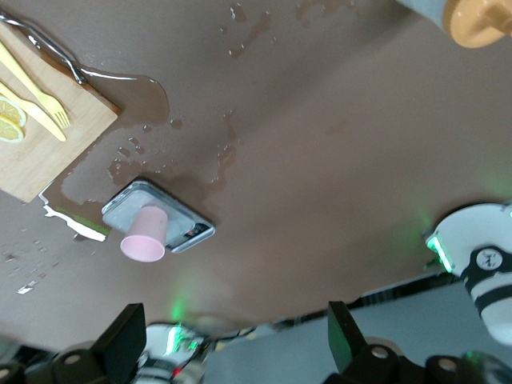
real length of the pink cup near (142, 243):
10.2 centimeters
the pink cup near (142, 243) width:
6.8 centimeters
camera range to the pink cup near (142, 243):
54.0 centimeters
